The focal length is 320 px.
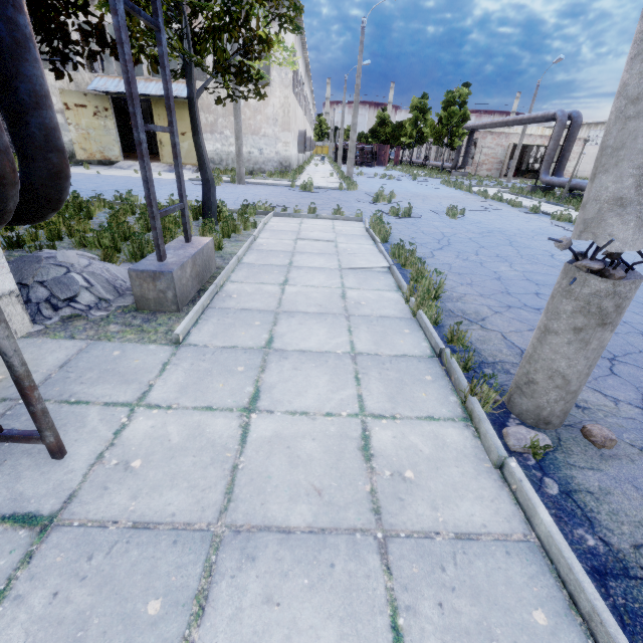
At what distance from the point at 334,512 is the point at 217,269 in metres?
4.86

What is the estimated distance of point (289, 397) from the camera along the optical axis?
10.0 feet

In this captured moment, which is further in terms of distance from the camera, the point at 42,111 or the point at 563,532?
the point at 42,111

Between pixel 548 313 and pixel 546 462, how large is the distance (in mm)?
1190

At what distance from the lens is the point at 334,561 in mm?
1862

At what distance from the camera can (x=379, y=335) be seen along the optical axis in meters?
4.19

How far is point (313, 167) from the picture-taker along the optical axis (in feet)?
125

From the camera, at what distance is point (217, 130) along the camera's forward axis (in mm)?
22219

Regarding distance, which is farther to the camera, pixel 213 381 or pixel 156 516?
pixel 213 381

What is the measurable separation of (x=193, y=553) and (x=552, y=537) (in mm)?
2119

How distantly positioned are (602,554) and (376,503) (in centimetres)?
139

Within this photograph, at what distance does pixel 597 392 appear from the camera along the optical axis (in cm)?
340

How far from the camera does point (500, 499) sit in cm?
226

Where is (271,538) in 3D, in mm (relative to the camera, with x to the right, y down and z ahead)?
(-302, 1314, 1951)

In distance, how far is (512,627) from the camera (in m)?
1.65

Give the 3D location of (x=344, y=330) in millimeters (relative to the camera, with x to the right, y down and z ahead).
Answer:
(299, 113, 4246)

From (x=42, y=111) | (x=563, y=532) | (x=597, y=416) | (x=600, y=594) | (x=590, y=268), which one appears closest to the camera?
(x=600, y=594)

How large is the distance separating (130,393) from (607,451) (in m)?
4.20

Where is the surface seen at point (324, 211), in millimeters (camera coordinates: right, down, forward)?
(94, -4128, 12062)

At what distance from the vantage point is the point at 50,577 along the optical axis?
1714 millimetres

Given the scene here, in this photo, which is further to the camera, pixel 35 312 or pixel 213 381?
pixel 35 312

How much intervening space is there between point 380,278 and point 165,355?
396 centimetres

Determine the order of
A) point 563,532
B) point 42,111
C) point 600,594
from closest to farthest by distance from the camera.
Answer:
point 600,594
point 563,532
point 42,111
